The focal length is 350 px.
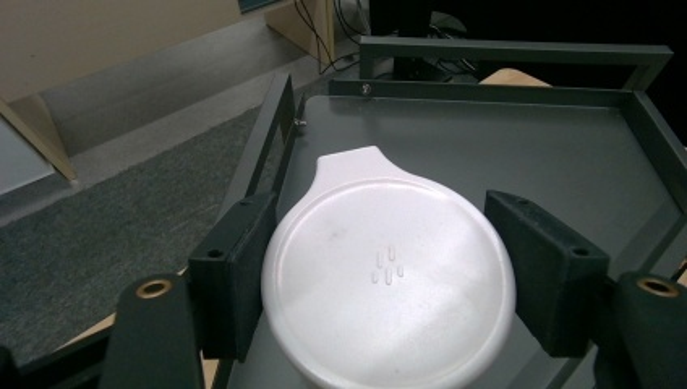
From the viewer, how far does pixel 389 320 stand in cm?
7.9

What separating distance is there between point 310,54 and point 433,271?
215.1 cm

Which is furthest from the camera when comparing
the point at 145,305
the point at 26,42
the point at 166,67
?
the point at 166,67

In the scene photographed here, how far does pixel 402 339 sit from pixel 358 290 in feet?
0.048

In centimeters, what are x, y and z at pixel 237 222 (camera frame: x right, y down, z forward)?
(-2.6, 0.7, 8.6)

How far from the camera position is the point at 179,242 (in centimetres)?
122.0

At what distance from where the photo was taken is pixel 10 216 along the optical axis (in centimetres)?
130.3

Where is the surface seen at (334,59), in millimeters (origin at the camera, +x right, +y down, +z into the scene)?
(-54, -773, 1999)

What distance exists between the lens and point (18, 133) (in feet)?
4.033

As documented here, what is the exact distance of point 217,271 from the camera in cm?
7.1

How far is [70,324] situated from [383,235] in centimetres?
131.0

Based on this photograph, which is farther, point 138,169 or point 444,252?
point 138,169

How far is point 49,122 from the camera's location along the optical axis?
5.210 feet

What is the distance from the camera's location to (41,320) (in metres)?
1.048

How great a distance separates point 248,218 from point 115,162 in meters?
1.684

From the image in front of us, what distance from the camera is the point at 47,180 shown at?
1415 millimetres

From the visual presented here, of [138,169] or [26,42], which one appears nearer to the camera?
[26,42]

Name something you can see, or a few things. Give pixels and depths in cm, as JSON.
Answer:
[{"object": "white flip lid", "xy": [389, 274], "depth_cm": 8.5}]
